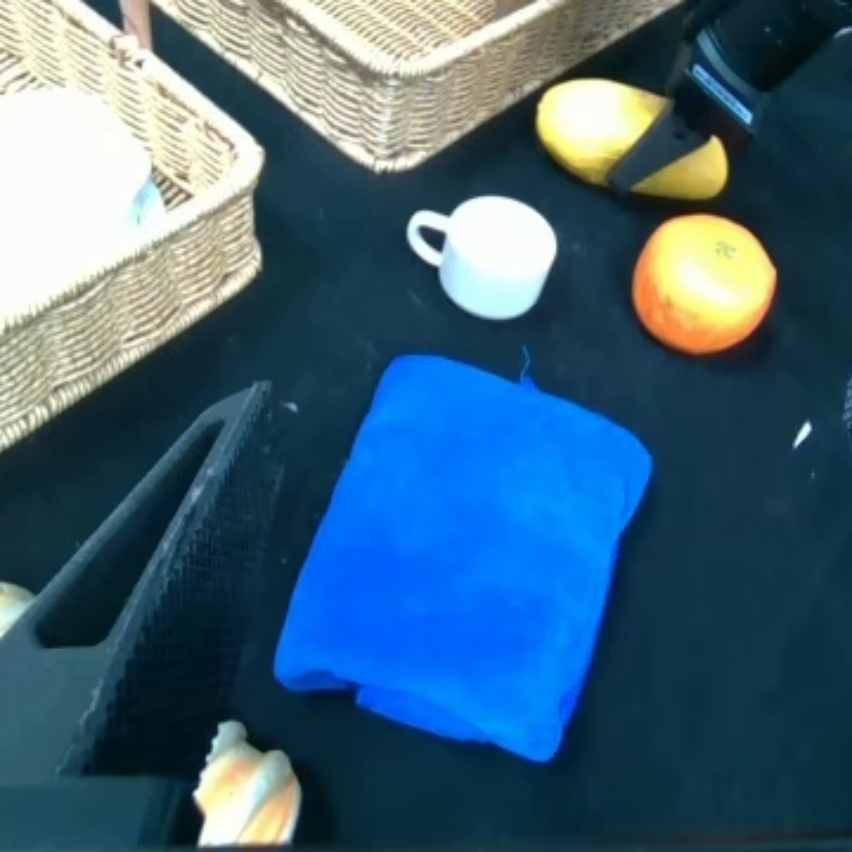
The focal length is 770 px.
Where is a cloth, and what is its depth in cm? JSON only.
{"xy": [467, 557], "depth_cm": 29.3}
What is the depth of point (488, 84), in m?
0.462
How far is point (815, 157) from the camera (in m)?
0.552
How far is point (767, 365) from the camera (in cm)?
43.1
